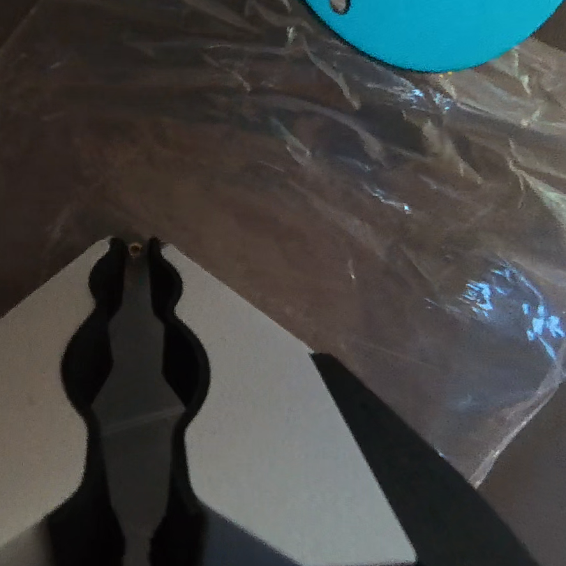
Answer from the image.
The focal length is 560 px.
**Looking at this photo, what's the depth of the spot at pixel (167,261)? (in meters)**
0.120

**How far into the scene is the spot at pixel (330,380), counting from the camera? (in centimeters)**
9.4

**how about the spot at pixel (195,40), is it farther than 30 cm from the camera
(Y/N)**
N

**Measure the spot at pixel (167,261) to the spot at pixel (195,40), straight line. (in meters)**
0.070

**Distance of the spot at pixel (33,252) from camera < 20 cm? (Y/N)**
Y

